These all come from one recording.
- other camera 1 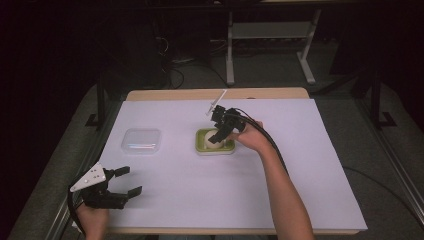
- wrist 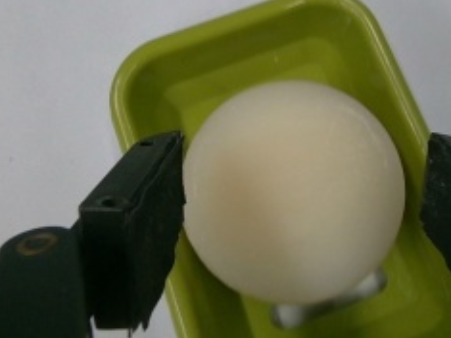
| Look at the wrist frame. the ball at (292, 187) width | 0.065 meters. |
